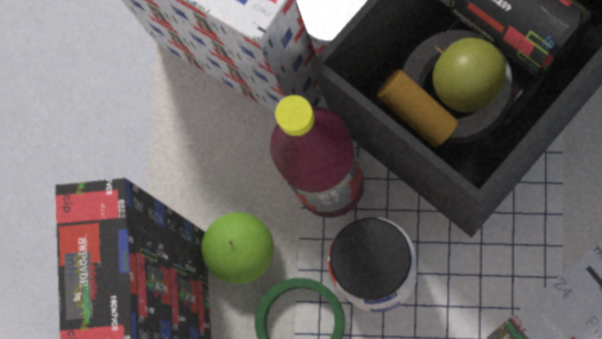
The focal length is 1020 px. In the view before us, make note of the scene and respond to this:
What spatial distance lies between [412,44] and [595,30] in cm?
20.6

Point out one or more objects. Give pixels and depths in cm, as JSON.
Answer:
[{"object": "jar", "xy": [513, 7], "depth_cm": 97.7}]

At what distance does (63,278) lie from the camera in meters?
0.842

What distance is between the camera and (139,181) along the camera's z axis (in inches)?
80.37

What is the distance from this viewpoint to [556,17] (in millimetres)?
965

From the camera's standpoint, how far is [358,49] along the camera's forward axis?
99.7cm

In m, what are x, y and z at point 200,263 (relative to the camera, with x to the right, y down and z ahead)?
(-0.107, 0.101, 1.101)

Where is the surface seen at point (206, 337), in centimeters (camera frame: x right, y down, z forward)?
(-10.0, 17.8, 109.2)

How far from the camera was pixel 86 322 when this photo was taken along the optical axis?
832mm

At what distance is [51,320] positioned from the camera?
6.579 feet

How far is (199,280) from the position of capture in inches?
42.78

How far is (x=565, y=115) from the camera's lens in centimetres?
100.5

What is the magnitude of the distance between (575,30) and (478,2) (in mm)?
97
